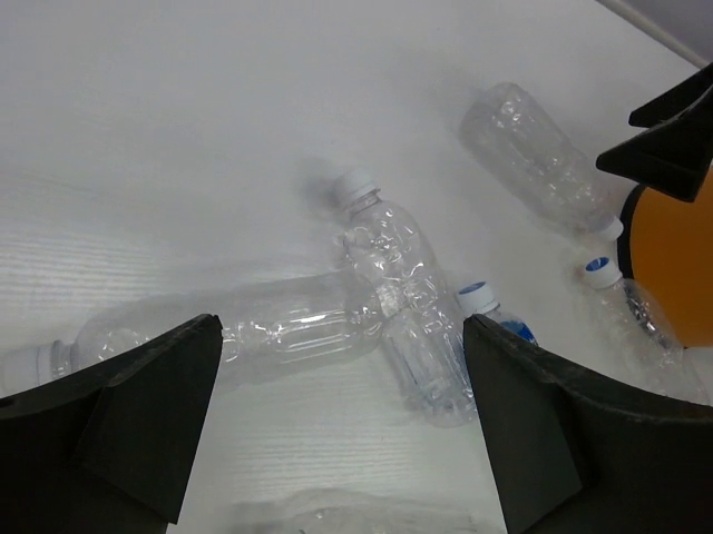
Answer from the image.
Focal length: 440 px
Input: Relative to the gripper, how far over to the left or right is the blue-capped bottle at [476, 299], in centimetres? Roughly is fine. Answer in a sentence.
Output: With respect to the gripper tips, the lateral displacement of the blue-capped bottle at [476, 299] is 10 centimetres right.
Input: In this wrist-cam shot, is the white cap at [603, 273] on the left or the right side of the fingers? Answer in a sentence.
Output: Relative to the end effector, the white cap at [603, 273] falls on the right.
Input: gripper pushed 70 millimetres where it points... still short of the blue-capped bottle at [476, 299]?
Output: Yes
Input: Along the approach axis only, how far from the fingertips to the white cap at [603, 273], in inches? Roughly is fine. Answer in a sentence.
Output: To be level with the white cap at [603, 273], the gripper must still advance 8 inches.
